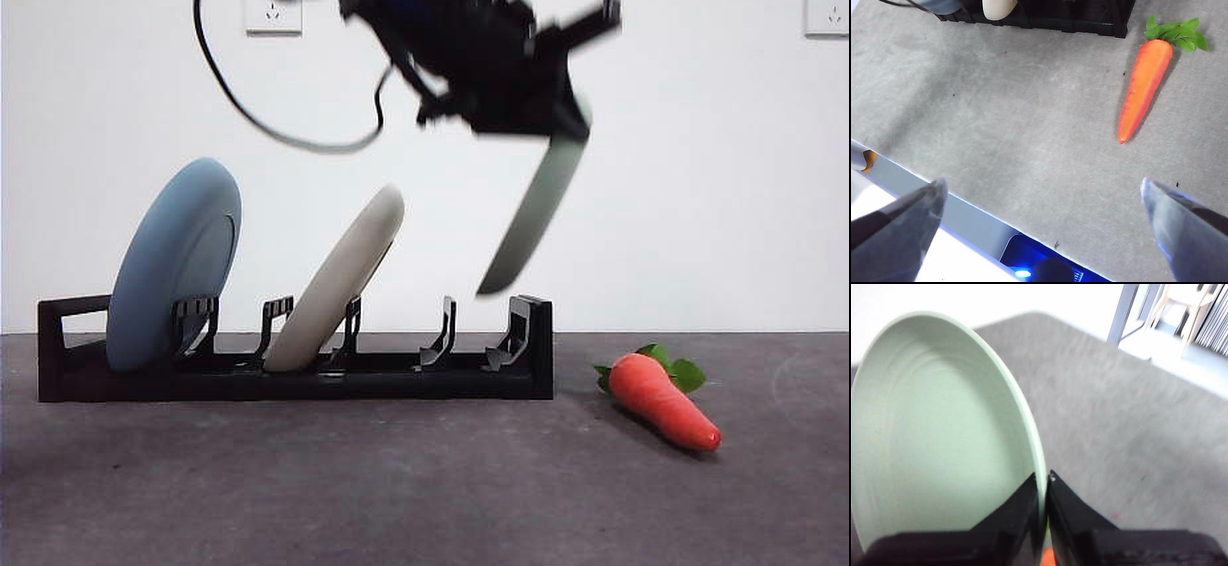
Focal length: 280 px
> For a straight-on approach to the rack at (1092, 12), what lateral and vertical repositioning does the gripper need first (centimetres)? No need to be exact. Say it as you would aloud.
right by seven centimetres / up by eight centimetres
> What distance along the pointing axis separates the jaws from the rack at (1092, 12) (centimetres)? No need to be exact. Say it as you would aloud.
thirty-seven centimetres
